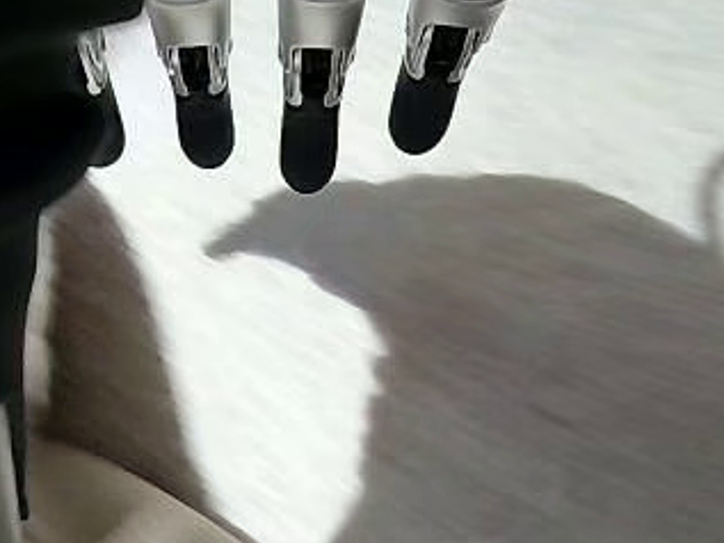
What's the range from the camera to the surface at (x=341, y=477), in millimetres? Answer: 238 millimetres
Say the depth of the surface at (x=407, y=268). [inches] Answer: 10.1 inches
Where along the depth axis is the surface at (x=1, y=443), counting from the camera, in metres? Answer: 0.066 metres
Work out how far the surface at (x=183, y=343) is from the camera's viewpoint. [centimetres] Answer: 27.9 centimetres
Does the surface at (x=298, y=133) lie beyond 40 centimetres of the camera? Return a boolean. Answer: False
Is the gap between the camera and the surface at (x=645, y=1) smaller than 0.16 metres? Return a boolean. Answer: False
